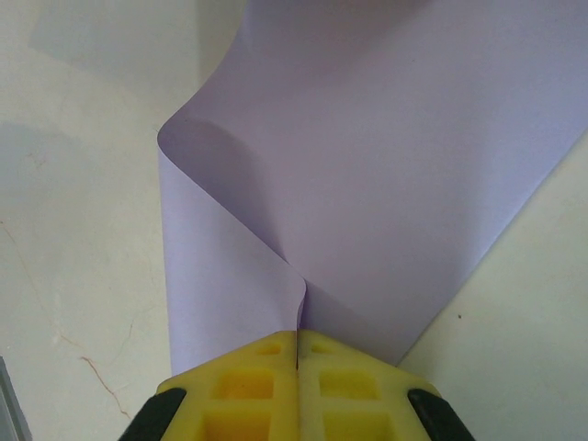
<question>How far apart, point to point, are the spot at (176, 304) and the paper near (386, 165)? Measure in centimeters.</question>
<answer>about 8.5 centimeters</answer>
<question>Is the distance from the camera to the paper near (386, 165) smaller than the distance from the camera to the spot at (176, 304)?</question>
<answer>yes</answer>
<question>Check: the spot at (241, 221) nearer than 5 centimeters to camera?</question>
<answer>no</answer>
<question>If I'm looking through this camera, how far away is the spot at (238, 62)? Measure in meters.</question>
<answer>about 0.117 meters</answer>
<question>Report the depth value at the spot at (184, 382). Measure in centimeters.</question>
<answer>about 6.6 centimeters</answer>
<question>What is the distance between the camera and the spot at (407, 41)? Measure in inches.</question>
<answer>about 3.4 inches</answer>
